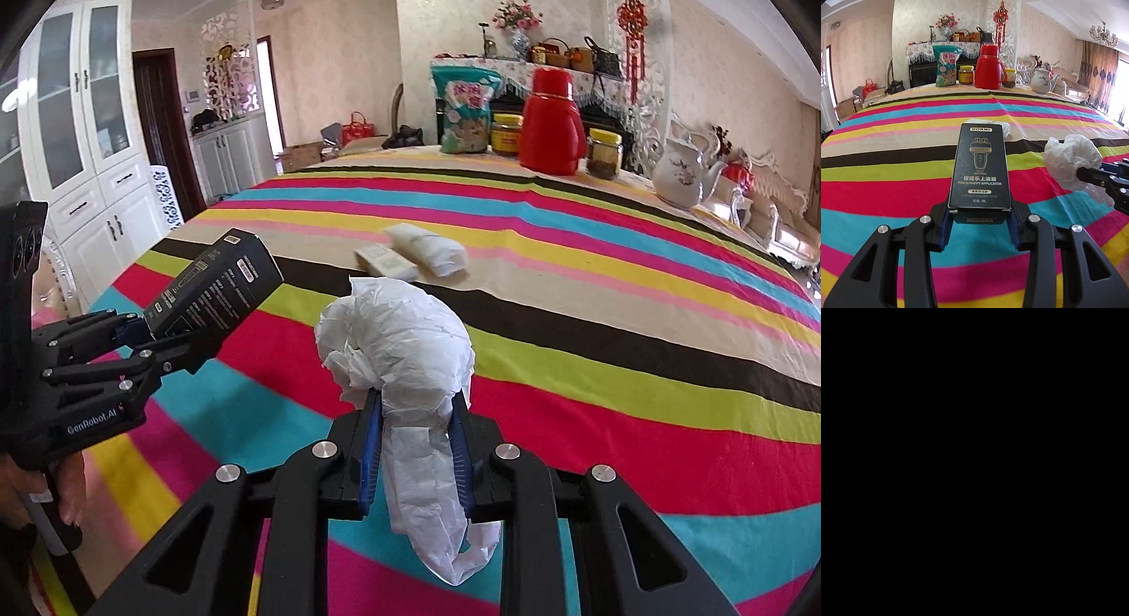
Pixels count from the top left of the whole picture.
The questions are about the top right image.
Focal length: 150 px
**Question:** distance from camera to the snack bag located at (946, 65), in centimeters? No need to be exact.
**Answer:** 62 cm

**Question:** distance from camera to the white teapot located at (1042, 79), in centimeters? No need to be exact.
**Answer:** 64 cm

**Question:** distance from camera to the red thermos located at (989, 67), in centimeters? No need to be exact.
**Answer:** 60 cm

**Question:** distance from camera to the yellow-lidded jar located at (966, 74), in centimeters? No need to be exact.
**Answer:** 69 cm

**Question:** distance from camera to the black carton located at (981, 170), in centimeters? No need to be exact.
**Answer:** 10 cm

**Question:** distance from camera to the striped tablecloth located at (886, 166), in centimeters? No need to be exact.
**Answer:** 23 cm

